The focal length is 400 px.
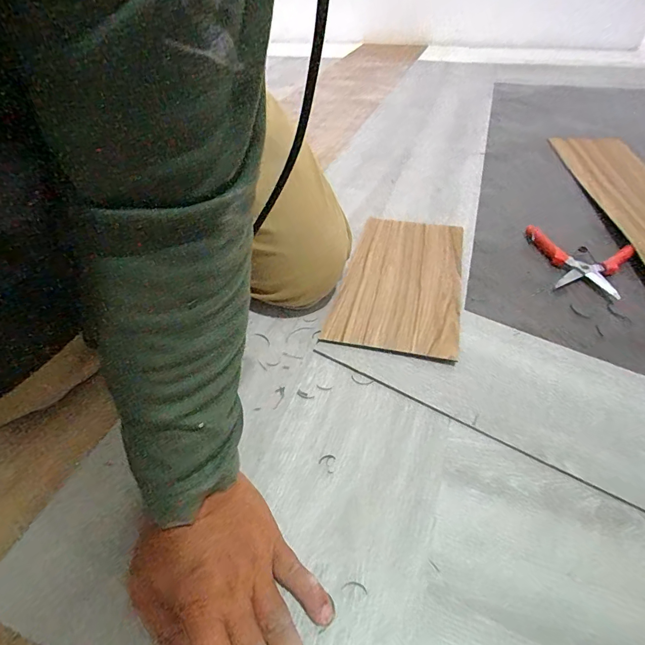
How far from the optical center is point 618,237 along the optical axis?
0.578 metres

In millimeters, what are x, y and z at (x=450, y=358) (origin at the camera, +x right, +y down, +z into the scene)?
(136, 39, 422)

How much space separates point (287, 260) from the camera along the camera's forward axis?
0.440 m

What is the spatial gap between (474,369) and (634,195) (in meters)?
0.513

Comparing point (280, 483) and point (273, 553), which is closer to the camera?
point (273, 553)

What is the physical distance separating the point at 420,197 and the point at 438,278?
25.5 centimetres

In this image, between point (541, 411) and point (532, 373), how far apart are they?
0.152 feet

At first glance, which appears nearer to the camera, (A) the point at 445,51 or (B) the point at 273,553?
(B) the point at 273,553

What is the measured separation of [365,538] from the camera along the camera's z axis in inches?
11.97

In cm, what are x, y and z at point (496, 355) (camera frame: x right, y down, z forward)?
(18.8, 3.6, 42.8)

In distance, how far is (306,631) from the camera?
0.860 ft

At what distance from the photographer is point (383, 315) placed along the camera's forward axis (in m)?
0.475

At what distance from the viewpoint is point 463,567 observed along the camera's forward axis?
290mm

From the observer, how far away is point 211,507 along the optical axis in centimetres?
29.0

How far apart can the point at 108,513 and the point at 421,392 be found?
296mm

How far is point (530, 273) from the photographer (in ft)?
1.797

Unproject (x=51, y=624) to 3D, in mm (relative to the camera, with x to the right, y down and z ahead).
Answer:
(-187, 208, 272)

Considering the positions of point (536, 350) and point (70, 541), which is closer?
point (70, 541)

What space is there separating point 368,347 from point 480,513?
18.8cm

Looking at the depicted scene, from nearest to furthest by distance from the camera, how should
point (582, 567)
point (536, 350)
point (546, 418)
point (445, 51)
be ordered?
point (582, 567)
point (546, 418)
point (536, 350)
point (445, 51)

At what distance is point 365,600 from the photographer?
275 millimetres

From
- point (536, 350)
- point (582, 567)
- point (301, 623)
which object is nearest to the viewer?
point (301, 623)

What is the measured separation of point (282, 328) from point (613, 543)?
358mm
